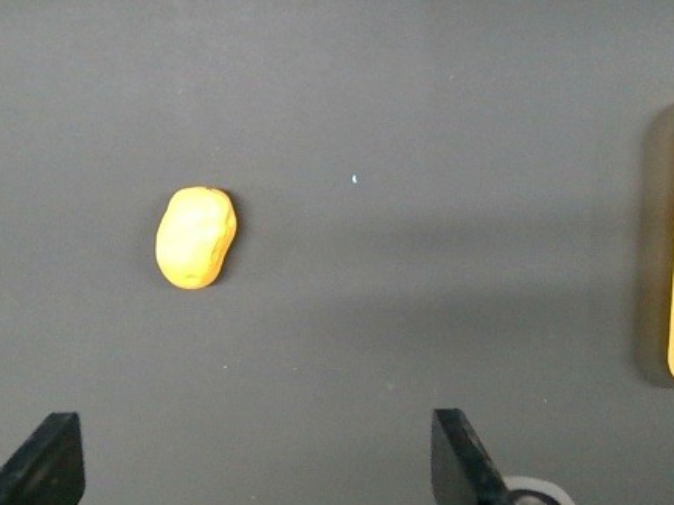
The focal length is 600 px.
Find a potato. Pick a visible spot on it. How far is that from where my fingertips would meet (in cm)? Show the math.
Where the fingertips would meet: pixel (259, 450), depth: about 16.4 cm
Potato: pixel (196, 230), depth: about 51.7 cm
Forward = object depth - fingertip depth = 51.7 - 16.4 = 35.3 cm
Right of the fingertips: about -7.6 cm
Down from the fingertips: about -5.5 cm
Distance = sqrt(forward^2 + right^2 + down^2) = sqrt(35.3^2 + (-7.6)^2 + (-5.5)^2) = 36.5 cm
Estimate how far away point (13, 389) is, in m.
0.606
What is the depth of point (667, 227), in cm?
53.0
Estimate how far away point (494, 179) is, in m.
0.533
